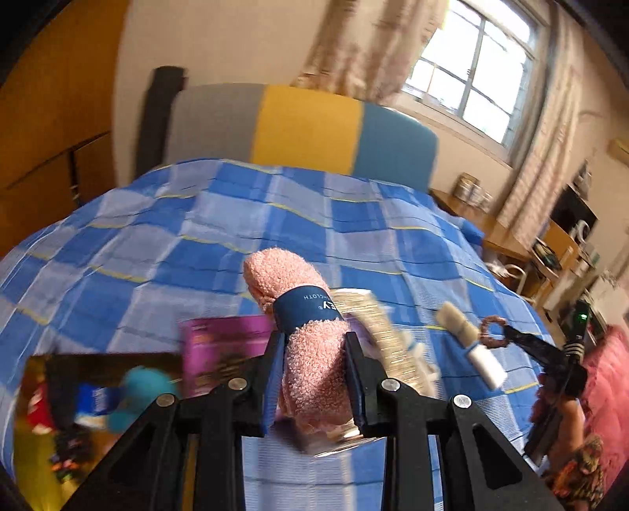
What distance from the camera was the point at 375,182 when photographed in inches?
33.09

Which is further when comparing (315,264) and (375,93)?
(375,93)

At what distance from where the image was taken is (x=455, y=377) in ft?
1.109

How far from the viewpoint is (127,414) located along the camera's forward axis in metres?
0.149

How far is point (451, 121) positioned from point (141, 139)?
5.362ft

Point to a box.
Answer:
(71, 413)

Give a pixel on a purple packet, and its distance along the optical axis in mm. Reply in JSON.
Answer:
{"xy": [224, 346], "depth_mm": 239}

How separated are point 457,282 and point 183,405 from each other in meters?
0.620

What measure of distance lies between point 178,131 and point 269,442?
1017 millimetres

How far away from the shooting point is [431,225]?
2.141 feet

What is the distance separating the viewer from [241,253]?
1.515 feet

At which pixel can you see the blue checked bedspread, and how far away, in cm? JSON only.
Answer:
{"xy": [197, 236], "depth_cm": 47.9}

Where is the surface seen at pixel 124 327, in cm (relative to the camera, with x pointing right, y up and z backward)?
(-28.2, -8.0, -27.6)

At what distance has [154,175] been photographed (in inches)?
23.96

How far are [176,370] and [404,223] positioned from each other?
0.633m

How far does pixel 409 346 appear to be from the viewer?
12.35 inches

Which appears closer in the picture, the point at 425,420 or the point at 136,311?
the point at 425,420

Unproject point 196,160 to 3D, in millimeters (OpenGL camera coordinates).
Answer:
(-356, 350, -622)

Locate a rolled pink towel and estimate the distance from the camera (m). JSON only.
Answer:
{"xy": [307, 315], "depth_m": 0.128}

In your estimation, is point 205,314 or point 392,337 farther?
point 205,314

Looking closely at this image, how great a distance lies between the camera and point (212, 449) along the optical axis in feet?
0.147
